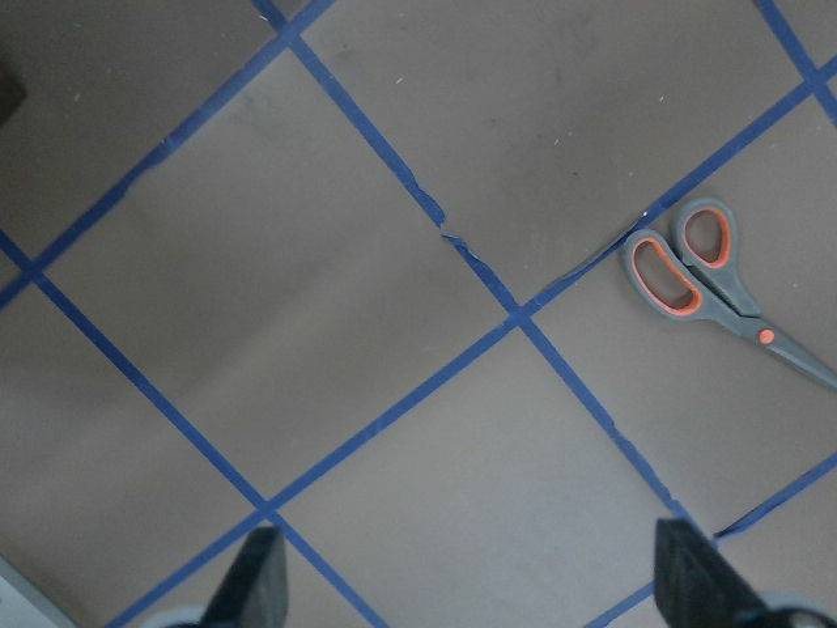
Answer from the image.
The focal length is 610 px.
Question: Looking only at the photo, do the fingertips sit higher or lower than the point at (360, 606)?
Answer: higher

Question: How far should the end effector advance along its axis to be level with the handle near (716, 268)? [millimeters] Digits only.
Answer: 257

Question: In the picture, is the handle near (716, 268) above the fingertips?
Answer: yes

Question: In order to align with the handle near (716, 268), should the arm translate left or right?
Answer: right

